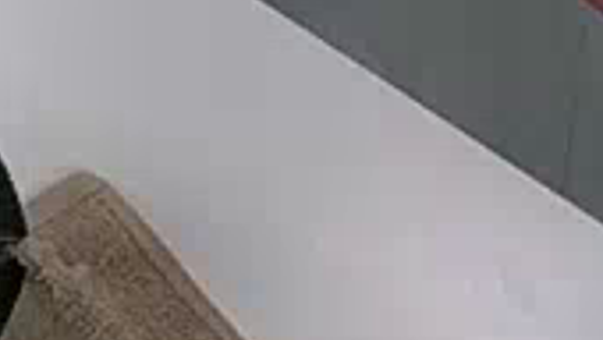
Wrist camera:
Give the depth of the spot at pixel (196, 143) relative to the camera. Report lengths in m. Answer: roughly 0.341m
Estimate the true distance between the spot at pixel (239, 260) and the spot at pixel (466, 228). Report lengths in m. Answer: roughly 0.133m
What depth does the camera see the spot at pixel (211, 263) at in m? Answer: roughly 0.318m
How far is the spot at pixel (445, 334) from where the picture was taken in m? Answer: roughly 0.361m
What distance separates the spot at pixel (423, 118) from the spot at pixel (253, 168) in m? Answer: roughly 0.113m
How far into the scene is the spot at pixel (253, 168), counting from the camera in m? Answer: roughly 0.350m
